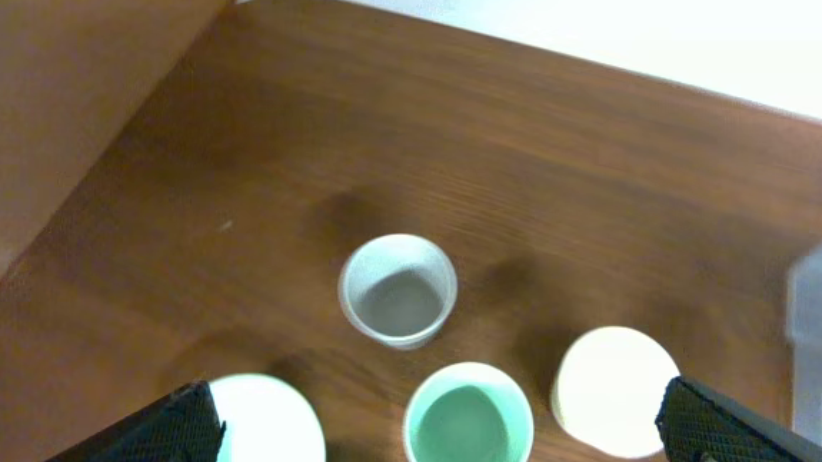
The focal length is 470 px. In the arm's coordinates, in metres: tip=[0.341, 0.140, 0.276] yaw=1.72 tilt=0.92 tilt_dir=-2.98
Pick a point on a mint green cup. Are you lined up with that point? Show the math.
Mint green cup: pixel (466, 426)
Going straight down, the gripper lands at: (445, 455)
Gap right in the image ~ 0.016 m
Gap up in the image ~ 0.021 m
Image right, in the arm's axes = (cos(yaw), sin(yaw)) = (cos(1.72), sin(1.72)) = (-0.149, 0.989)
Image up, in the arm's axes = (-sin(yaw), cos(yaw)) = (-0.989, -0.149)
Move = gap right * image right + gap up * image up = 0.016 * (-0.149, 0.989) + 0.021 * (-0.989, -0.149) = (-0.023, 0.013) m
Target = tip + move = (0.341, 0.140) + (-0.023, 0.013) = (0.318, 0.153) m
Distance to move = sqrt((-0.023)**2 + 0.013**2) = 0.026 m
Lined up (within 0.02 m)? 0.026 >= 0.02, so no
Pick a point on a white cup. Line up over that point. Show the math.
White cup: pixel (616, 372)
Going straight down, the gripper lands at: (445, 455)
Gap right in the image ~ 0.109 m
Gap up in the image ~ 0.046 m
Image right, in the arm's axes = (cos(yaw), sin(yaw)) = (cos(1.72), sin(1.72)) = (-0.149, 0.989)
Image up, in the arm's axes = (-sin(yaw), cos(yaw)) = (-0.989, -0.149)
Move = gap right * image right + gap up * image up = 0.109 * (-0.149, 0.989) + 0.046 * (-0.989, -0.149) = (-0.062, 0.101) m
Target = tip + move = (0.341, 0.140) + (-0.062, 0.101) = (0.279, 0.241) m
Distance to move = sqrt((-0.062)**2 + 0.101**2) = 0.119 m
Already lined up (within 0.02 m)? 0.119 >= 0.02, so no
